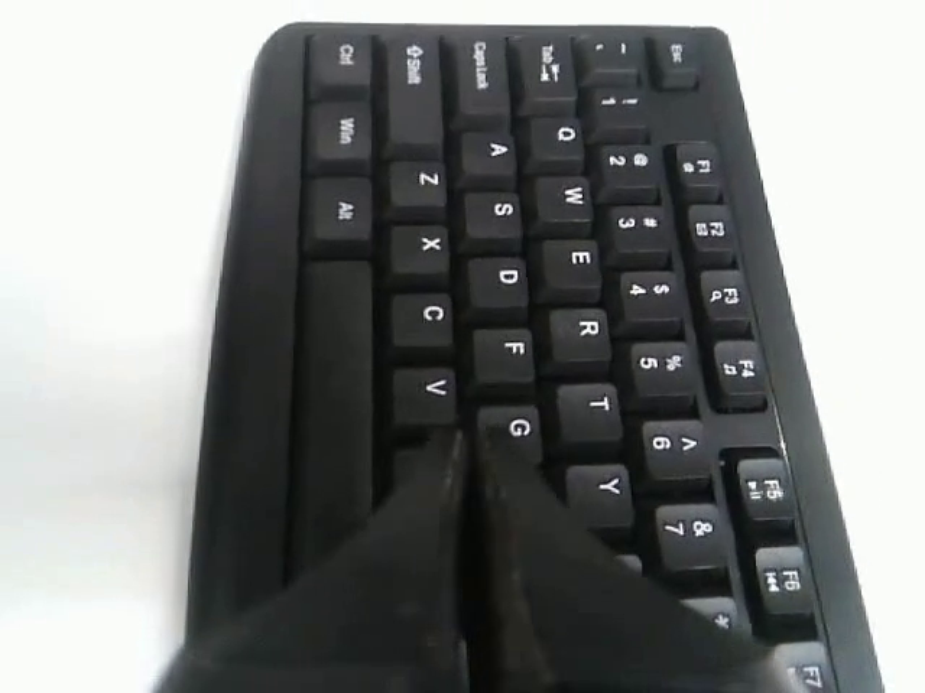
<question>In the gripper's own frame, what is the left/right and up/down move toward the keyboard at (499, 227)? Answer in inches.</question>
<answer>0.3 right, then 1.3 up</answer>
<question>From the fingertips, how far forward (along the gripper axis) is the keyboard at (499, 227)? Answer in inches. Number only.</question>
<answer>3.0</answer>
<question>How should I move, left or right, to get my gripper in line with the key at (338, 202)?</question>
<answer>left</answer>
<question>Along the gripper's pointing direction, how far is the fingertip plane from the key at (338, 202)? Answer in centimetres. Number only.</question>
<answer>7.8</answer>
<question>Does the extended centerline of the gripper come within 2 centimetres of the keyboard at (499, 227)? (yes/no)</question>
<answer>no</answer>
